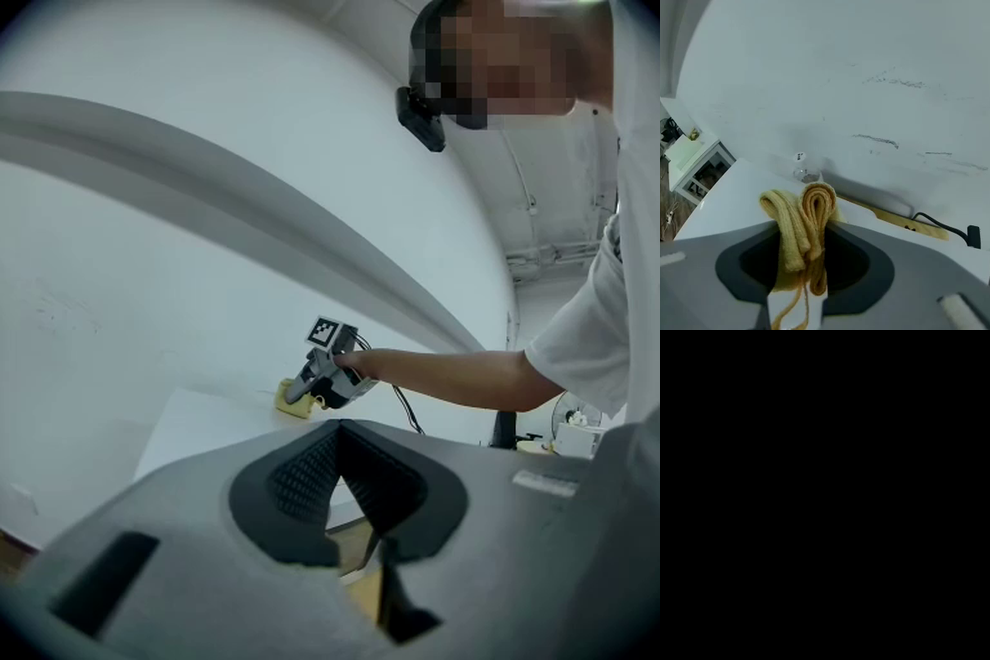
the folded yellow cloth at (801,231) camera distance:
7.9 centimetres
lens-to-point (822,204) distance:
9.3 centimetres
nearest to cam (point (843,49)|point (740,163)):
point (843,49)
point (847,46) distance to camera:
12.2 centimetres
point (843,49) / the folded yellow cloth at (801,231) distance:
20.1 centimetres
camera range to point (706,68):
24.5 centimetres
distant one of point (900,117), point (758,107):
point (758,107)
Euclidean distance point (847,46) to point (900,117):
11.8 centimetres
